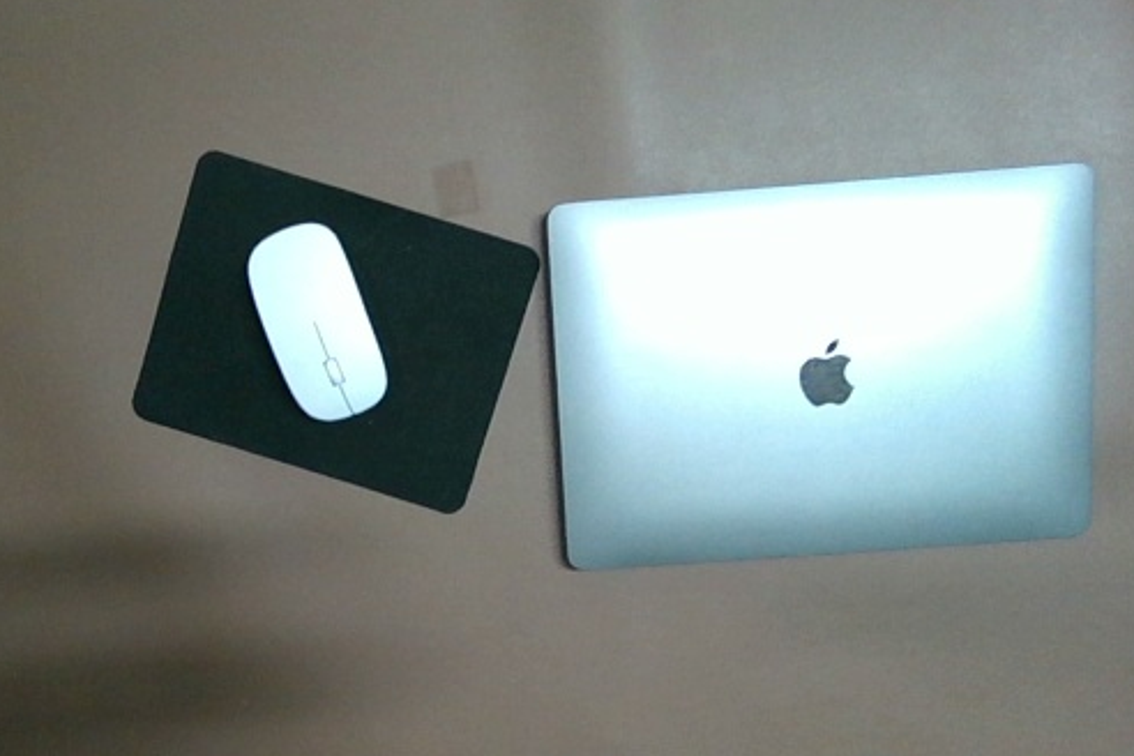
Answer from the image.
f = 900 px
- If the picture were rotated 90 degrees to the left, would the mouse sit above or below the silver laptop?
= below
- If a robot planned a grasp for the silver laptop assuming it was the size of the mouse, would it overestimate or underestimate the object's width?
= underestimate
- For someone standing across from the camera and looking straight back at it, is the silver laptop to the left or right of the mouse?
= left
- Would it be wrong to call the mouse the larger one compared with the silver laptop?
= yes
